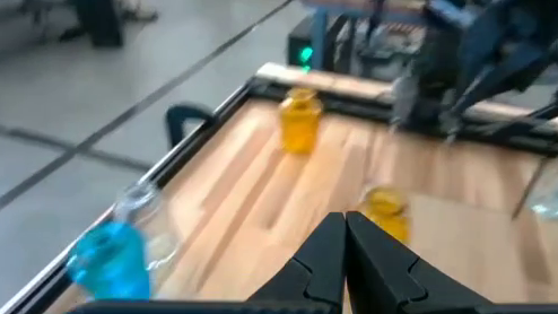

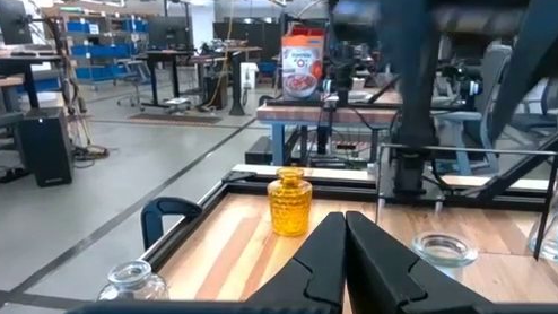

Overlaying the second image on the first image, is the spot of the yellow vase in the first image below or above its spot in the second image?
above
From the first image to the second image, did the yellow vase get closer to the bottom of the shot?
yes
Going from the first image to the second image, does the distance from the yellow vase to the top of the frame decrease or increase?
increase
